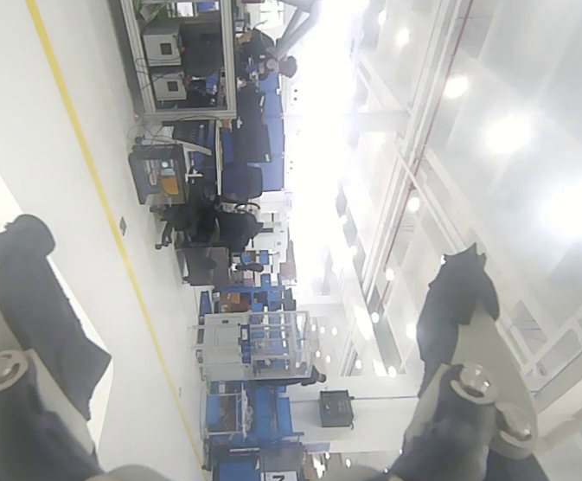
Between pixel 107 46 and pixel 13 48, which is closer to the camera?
pixel 13 48

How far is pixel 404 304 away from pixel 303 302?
1.913 meters

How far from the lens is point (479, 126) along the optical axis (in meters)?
5.631

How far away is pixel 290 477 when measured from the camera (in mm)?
6185

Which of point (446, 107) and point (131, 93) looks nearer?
point (131, 93)

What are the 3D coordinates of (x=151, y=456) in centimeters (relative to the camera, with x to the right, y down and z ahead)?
(-129.1, 197.6, 338.3)

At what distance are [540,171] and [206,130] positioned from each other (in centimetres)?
393.1

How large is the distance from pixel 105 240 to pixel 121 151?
0.786 m

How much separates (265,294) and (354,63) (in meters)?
4.189

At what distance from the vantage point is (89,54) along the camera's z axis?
93.32 inches

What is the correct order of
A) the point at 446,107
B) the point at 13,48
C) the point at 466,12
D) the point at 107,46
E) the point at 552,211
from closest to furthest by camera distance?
the point at 13,48
the point at 107,46
the point at 552,211
the point at 466,12
the point at 446,107

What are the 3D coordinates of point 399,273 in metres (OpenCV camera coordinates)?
(2.010, 0.646, 7.569)

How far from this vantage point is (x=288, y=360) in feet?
21.251

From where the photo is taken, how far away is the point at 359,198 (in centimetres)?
747.5

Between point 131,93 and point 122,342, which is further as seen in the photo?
point 131,93

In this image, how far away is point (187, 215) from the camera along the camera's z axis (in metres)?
4.189

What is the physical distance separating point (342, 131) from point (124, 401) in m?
5.240

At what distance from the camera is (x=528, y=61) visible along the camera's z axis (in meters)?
4.842

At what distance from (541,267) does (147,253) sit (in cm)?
472.8

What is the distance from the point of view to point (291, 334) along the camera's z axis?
21.357ft

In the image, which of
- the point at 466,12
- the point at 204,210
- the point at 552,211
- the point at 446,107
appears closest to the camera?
the point at 204,210

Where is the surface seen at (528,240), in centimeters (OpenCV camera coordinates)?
(295.0, 0.4, 520.5)

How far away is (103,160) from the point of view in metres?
2.556
